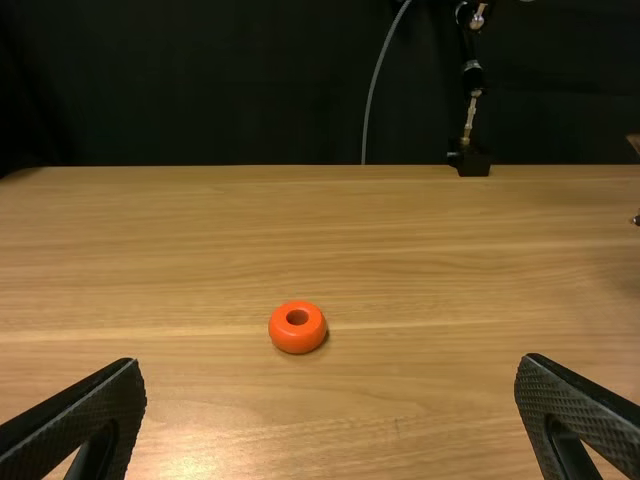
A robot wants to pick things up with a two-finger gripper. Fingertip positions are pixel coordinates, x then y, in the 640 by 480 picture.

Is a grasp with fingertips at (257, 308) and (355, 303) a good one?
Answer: No

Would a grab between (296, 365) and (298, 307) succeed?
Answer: Yes

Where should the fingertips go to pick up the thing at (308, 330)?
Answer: [[255, 335], [338, 332]]

